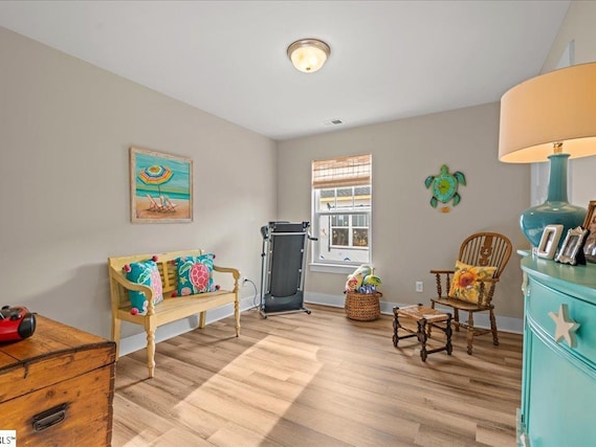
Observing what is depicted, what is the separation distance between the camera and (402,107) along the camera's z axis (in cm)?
351

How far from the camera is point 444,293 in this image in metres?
3.57

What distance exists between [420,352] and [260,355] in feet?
4.78

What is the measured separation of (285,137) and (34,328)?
13.3 ft

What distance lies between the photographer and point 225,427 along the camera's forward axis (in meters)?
1.81

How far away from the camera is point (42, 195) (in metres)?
2.31

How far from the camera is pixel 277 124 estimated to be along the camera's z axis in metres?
4.11

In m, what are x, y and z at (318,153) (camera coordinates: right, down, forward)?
(0.32, -1.06, 4.57)

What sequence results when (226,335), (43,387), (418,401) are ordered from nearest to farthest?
1. (43,387)
2. (418,401)
3. (226,335)

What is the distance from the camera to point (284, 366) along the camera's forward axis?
2560 mm

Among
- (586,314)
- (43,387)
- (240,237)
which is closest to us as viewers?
(586,314)

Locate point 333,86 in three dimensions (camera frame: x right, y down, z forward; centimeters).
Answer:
(35, -134, 297)

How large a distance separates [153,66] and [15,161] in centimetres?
128

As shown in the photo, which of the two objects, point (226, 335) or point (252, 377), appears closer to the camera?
point (252, 377)

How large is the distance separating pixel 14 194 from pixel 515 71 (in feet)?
13.6

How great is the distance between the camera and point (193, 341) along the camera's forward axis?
3090 millimetres

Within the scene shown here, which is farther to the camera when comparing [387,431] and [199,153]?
[199,153]

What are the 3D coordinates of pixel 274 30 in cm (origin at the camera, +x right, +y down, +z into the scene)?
(-16, -135, 213)

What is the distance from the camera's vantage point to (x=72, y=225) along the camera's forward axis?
2483mm

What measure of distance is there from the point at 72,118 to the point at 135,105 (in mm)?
594

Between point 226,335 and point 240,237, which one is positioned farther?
point 240,237

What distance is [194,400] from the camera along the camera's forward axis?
208 cm

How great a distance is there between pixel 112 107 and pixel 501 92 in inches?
149
